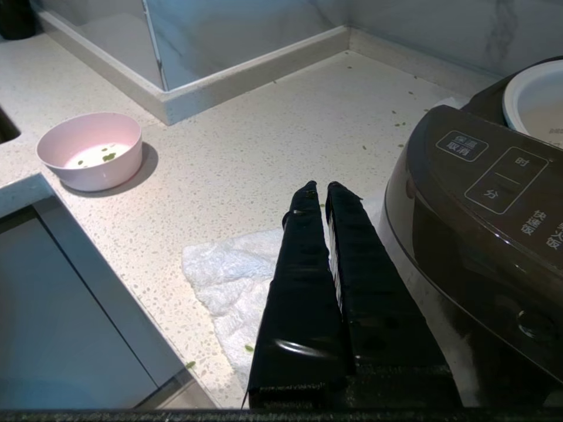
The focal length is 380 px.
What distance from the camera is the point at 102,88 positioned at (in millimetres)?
634

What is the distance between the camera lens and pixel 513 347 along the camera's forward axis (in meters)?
0.155

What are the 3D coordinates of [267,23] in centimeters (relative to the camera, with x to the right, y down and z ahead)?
(-2.3, -29.6, 59.7)

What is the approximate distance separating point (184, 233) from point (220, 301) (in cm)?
10.5

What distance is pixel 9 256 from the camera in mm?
529

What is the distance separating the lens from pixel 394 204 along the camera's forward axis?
20.0 cm

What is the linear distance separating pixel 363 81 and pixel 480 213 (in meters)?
0.539

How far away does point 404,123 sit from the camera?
1.799ft

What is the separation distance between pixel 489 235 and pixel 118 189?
419mm

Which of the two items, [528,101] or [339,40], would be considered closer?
[528,101]

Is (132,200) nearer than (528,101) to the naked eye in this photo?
No

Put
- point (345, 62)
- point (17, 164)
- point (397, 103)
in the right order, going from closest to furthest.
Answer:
point (17, 164) < point (397, 103) < point (345, 62)

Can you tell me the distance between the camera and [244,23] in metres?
0.568

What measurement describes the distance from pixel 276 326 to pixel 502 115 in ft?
0.882

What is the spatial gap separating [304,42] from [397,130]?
0.846 feet

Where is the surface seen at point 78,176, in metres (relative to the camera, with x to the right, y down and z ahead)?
(-0.225, -0.038, 0.426)

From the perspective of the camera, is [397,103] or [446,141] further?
[397,103]

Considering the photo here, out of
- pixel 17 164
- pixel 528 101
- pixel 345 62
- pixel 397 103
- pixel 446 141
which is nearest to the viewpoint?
pixel 446 141

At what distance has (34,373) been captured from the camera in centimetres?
67.0

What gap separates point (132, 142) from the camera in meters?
0.495

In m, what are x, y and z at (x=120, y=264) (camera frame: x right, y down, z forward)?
(-0.160, 0.053, 0.380)

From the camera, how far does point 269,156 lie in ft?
1.637

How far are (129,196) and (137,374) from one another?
23.94 inches
